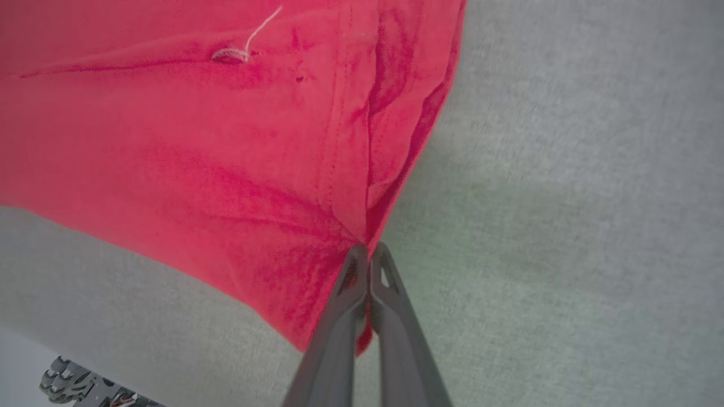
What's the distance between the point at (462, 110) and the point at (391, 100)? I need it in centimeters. ~3.7 cm
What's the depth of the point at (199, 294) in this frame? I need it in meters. ~0.174 m
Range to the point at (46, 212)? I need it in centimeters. ~18.0 cm
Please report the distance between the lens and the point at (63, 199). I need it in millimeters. ~175 mm
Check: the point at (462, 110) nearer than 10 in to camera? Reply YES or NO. YES
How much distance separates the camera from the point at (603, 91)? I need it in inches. ~5.2 in
